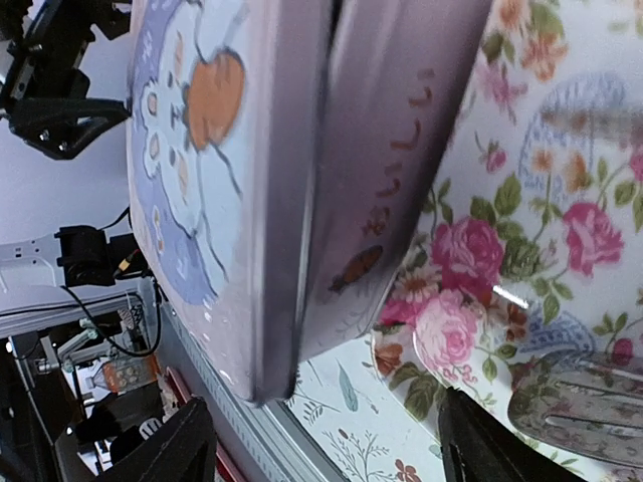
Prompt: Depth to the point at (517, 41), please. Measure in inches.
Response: Roughly 2.8 in.

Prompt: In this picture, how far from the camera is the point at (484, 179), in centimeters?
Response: Roughly 9.4 cm.

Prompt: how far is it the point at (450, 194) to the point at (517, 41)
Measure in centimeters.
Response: Roughly 4.9 cm.

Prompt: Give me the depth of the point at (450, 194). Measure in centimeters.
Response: Roughly 9.5 cm.

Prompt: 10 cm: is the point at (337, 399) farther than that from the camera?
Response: Yes.

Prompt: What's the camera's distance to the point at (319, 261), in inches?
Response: Roughly 3.6 in.

